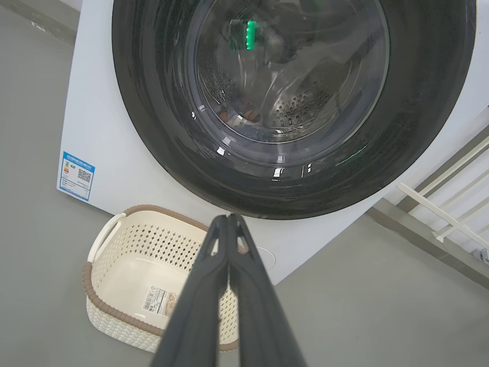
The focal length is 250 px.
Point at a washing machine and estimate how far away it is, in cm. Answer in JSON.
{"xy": [259, 108], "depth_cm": 44.3}
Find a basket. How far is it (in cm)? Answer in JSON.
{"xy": [148, 240], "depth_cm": 54.1}
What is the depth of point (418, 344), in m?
0.817
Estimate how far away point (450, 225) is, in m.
1.517
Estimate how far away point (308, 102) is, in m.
0.425
